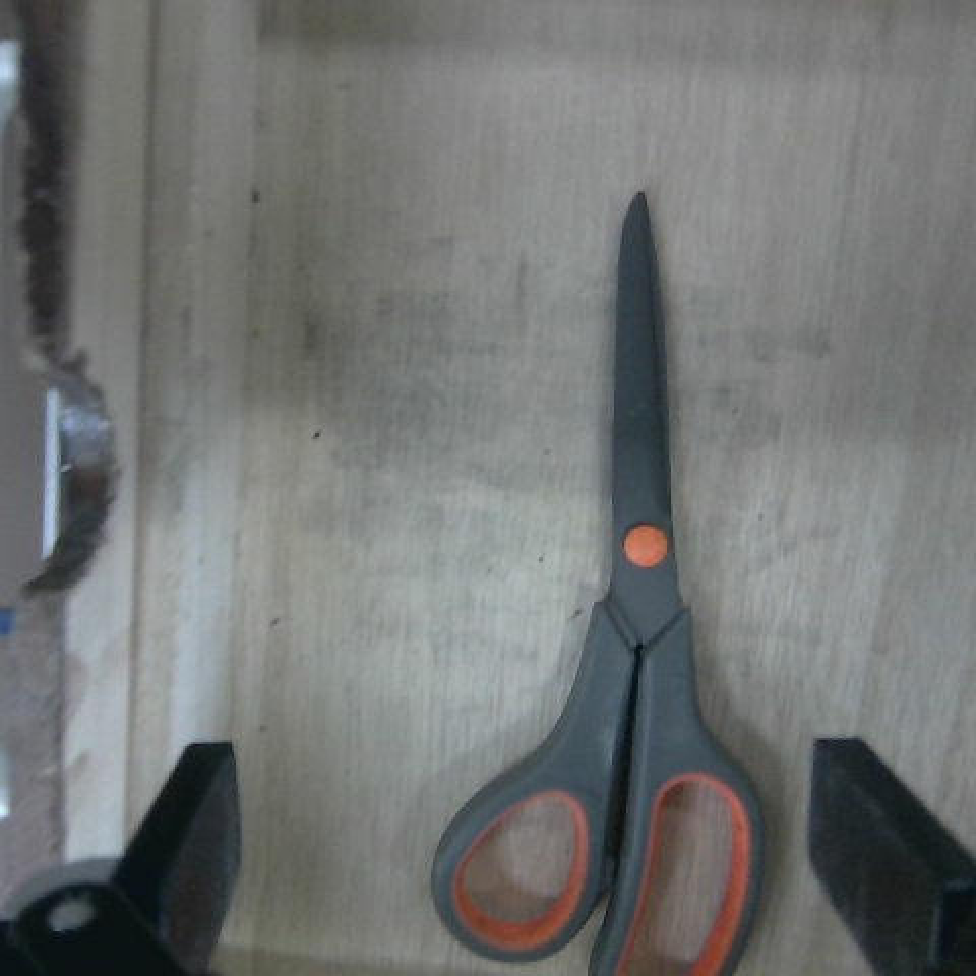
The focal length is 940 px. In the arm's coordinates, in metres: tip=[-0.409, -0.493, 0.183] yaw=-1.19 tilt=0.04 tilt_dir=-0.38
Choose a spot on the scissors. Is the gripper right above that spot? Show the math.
Scissors: at (631, 741)
Going straight down, the gripper lands at: (489, 707)
Error right in the image ~ 0.032 m
Error up in the image ~ -0.005 m
Image right, in the arm's axes = (cos(yaw), sin(yaw)) = (cos(-1.19), sin(-1.19)) = (0.372, -0.928)
Image up, in the arm's axes = (-sin(yaw), cos(yaw)) = (0.928, 0.372)
Move = error right * image right + error up * image up = 0.032 * (0.372, -0.928) + (-0.005) * (0.928, 0.372) = (0.007, -0.032) m
Target = tip + move = (-0.409, -0.493) + (0.007, -0.032) = (-0.402, -0.525) m
Length of the move = sqrt(0.007**2 + (-0.032)**2) = 0.033 m
Lined up (within 0.02 m)? 0.033 >= 0.02, so no
